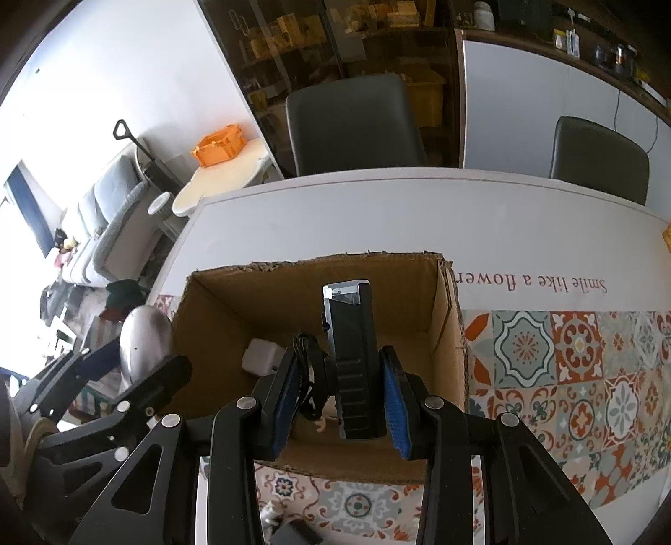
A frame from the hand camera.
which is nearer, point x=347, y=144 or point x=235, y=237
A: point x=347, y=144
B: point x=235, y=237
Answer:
B
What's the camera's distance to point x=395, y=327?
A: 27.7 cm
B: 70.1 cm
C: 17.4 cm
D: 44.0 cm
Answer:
A
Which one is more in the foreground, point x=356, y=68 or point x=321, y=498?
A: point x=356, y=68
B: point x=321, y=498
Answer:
B
